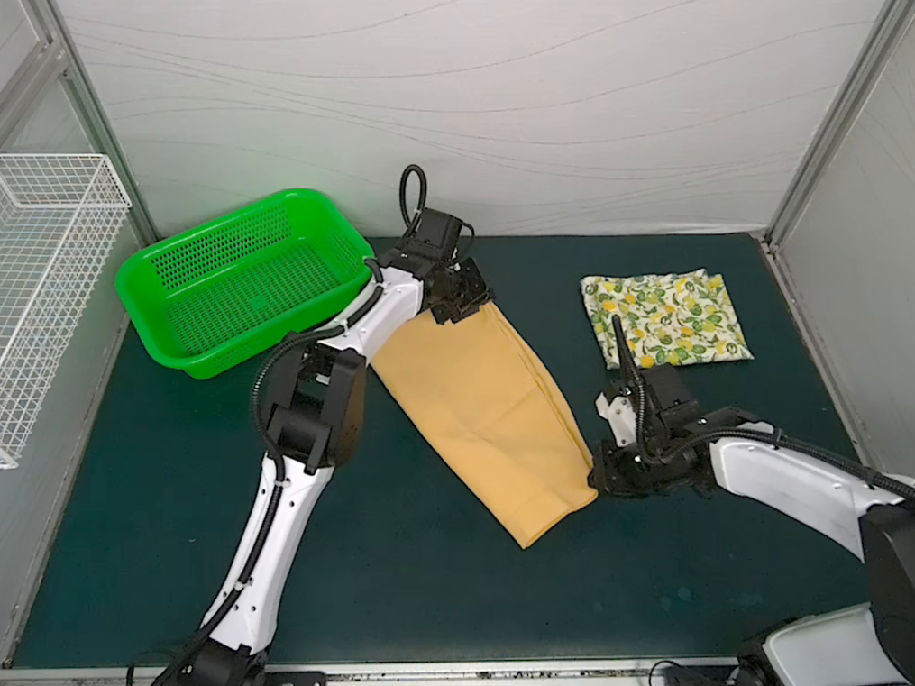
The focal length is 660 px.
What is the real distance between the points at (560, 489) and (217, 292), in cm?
66.2
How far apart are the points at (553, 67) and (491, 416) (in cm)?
53.7
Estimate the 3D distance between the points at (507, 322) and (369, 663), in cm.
54.5
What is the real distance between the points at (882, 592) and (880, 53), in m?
0.82
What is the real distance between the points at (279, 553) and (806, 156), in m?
1.06
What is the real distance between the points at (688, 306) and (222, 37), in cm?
85.4
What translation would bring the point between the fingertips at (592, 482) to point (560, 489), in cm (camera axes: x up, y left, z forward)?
-0.5, 4.7, -1.3
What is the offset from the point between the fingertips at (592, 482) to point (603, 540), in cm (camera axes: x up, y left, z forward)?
-7.1, -0.9, -2.5
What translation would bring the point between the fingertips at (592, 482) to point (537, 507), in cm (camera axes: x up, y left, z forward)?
-2.7, 8.0, -2.6
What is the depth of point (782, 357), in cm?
107.8
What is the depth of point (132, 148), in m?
1.11
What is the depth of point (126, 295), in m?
1.04
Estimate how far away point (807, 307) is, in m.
1.21
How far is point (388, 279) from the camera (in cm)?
80.2
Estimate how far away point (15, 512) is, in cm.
86.9
